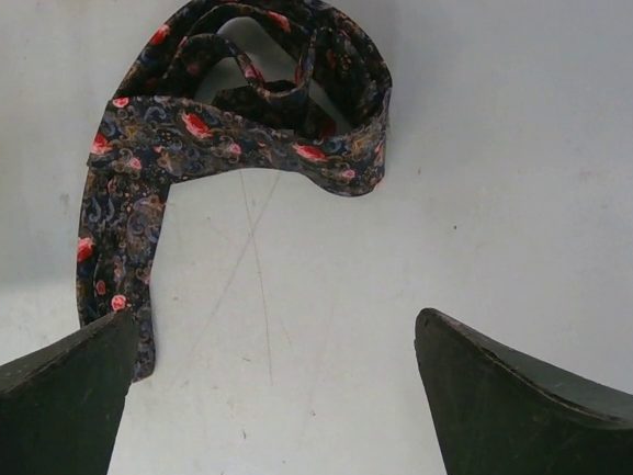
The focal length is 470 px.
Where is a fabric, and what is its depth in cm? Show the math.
Position in the image: (170, 139)
Opposite edges: (77, 264), (360, 29)
Apparent span = √((360 - 77)² + (264 - 29)²) = 368 px
True span ≈ 25.9 cm
Distance from the camera = focal length × true span / apparent span = 470 × 25.9 / 368 = 33.1 cm
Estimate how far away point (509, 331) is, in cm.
29.6
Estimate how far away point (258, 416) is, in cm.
35.6
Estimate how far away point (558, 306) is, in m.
0.29
